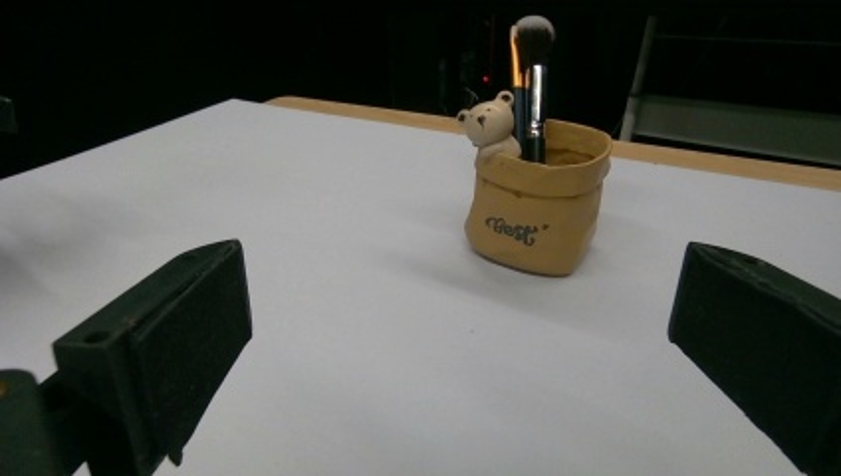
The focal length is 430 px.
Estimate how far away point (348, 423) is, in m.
0.196
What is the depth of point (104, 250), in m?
0.334
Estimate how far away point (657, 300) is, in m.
0.246
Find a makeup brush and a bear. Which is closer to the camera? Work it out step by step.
Makeup brush: pixel (536, 30), depth ~ 27.1 cm
Bear: pixel (486, 121), depth ~ 23.5 cm
Compare the depths: 23.5 < 27.1
Closer: bear
